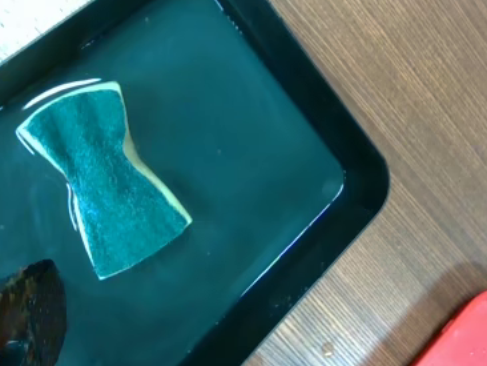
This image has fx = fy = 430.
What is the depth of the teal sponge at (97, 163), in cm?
22.0
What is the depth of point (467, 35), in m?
0.347
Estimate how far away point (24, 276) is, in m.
0.083
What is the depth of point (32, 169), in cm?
22.3
